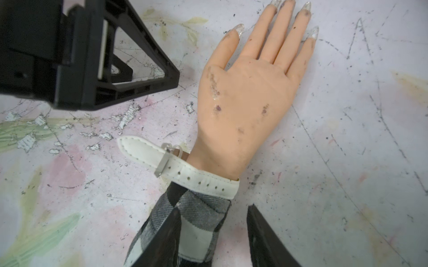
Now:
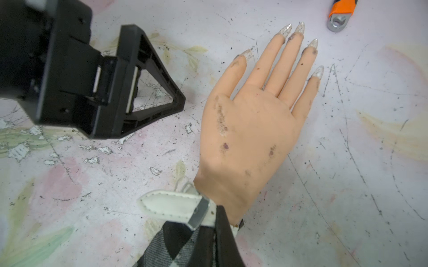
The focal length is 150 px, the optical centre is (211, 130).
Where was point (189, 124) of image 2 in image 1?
[190, 103]
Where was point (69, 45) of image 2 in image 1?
moved
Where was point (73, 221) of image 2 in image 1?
[79, 208]
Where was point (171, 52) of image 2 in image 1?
[168, 27]
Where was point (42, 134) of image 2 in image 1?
[46, 124]
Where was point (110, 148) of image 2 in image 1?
[110, 134]
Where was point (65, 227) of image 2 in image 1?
[72, 214]
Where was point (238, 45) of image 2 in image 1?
[242, 10]
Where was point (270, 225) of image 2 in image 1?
[286, 209]
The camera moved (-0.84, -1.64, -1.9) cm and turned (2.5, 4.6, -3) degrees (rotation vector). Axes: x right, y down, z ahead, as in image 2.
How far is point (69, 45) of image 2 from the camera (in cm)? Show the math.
Same point in image 1: it moved, so can't triangulate
Estimated depth ~ 7.5 cm
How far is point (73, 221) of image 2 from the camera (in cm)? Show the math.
Same point in image 1: (79, 208)
Lens distortion: small, but non-square pixels can throw off triangulation
Estimated depth ~ 17.3 cm
